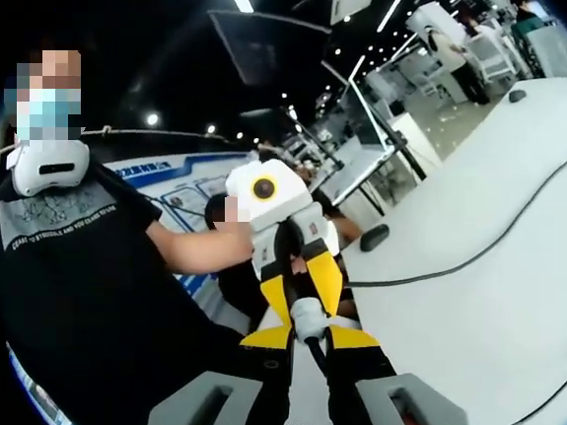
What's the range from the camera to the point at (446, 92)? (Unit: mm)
Approx. 2552 mm.
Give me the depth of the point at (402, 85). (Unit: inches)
Approx. 146.9 in.
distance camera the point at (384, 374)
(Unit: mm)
Approx. 51 mm.
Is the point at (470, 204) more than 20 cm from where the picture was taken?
Yes.
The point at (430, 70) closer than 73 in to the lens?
No.
